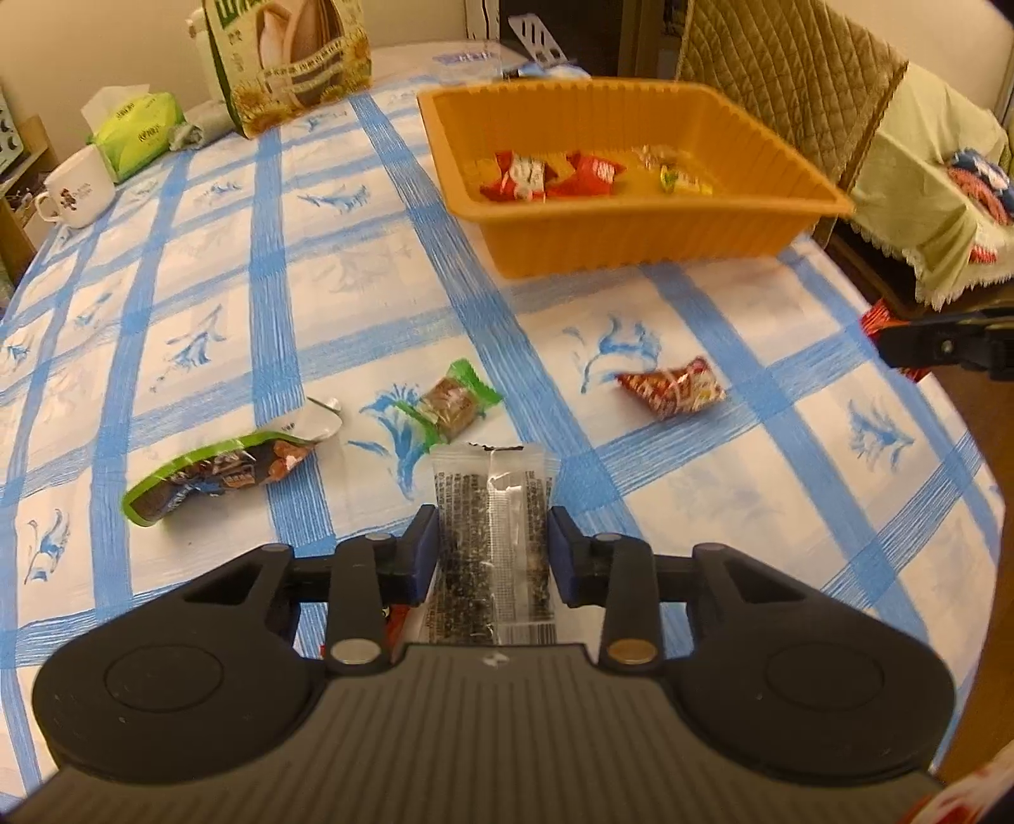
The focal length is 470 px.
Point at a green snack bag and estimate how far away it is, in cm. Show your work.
Position in the image: (459, 399)
Edge pixels: (420, 423), (481, 381)
Apparent size = √((481 − 420)² + (423 − 381)²) = 74 px
Actual size ≈ 3.5 cm
Depth = focal length × actual size / apparent size = 470 × 3.5 / 74 = 22.2 cm
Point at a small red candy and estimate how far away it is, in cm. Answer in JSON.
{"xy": [523, 175], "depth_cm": 29.6}
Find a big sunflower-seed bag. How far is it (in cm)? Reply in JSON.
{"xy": [286, 58], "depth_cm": 40.5}
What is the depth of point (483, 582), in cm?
14.2
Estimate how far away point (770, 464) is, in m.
0.204
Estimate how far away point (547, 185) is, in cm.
31.5
